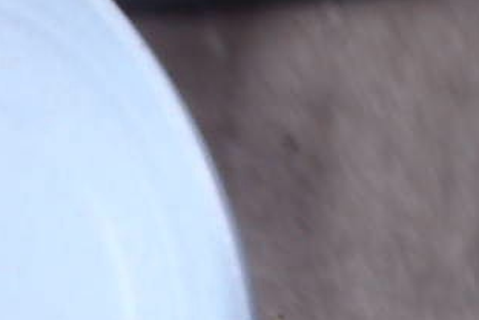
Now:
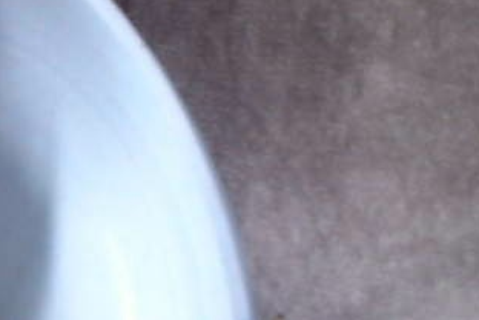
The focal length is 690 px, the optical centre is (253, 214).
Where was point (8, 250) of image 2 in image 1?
out of view
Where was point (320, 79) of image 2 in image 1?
out of view
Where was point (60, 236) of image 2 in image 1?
out of view
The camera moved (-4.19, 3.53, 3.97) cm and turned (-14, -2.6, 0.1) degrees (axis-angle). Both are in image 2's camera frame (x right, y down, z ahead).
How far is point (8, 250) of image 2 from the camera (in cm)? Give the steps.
Match in image 1: out of view, so can't triangulate
Estimated depth: about 17.8 cm
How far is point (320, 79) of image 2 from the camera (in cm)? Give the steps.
Match in image 1: out of view, so can't triangulate
Estimated depth: about 23.1 cm
